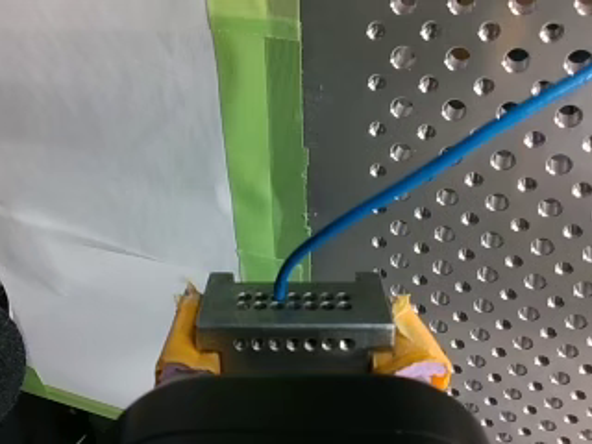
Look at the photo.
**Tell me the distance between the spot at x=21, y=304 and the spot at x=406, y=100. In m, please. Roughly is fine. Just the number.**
0.40

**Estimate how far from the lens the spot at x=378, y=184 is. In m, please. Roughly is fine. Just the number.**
0.25

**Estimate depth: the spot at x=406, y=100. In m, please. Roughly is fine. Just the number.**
0.23

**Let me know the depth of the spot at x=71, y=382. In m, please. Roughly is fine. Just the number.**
0.51

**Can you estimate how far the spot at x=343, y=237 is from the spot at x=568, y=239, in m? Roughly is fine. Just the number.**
0.10

